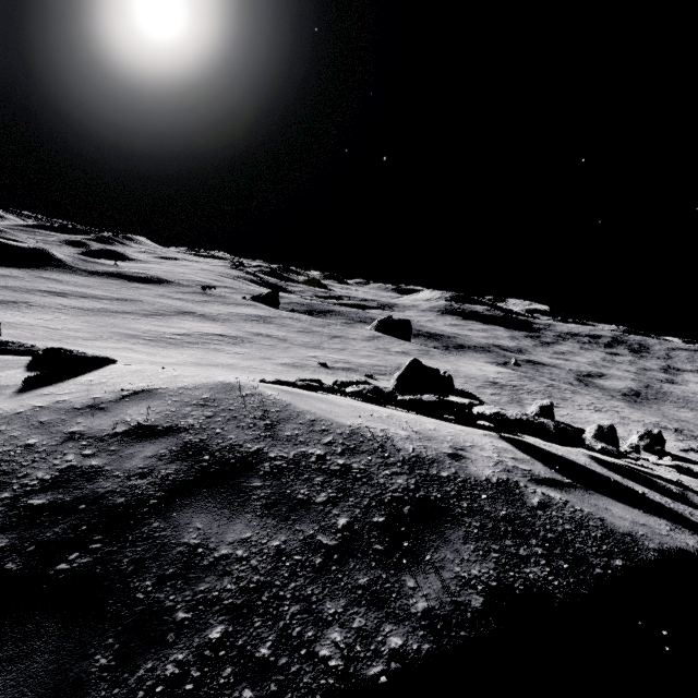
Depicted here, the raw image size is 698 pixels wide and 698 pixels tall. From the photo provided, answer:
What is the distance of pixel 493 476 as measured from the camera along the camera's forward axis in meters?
4.38

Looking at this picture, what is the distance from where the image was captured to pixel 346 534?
324cm

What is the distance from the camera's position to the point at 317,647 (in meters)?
2.37

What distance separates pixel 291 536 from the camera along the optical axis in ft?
10.3

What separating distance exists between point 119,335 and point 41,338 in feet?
31.0

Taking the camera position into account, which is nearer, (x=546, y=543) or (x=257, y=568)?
(x=257, y=568)

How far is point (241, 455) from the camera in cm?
404

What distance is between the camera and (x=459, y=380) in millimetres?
53250

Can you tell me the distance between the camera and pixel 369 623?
8.38 ft

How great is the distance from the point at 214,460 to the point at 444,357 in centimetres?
7451

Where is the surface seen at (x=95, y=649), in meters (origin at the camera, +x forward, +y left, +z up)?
(2.17, 1.58, -1.87)

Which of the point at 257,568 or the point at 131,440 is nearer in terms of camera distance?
the point at 257,568

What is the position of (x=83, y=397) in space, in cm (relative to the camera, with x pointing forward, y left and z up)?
(475, 361, -66)

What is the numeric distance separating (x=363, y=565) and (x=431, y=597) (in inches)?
22.9

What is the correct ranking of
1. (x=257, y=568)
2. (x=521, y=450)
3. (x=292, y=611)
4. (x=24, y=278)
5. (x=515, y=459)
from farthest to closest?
(x=24, y=278)
(x=521, y=450)
(x=515, y=459)
(x=257, y=568)
(x=292, y=611)

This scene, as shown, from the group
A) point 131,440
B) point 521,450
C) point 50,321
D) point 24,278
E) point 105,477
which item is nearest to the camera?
point 105,477

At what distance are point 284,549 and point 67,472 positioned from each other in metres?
2.30

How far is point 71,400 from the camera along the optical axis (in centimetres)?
462

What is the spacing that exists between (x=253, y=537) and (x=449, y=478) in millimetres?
2353

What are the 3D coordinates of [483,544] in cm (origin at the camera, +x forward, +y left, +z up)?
(337, -130, -189)

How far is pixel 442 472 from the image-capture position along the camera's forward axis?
429 cm

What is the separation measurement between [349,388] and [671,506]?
641 centimetres

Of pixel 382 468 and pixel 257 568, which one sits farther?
pixel 382 468
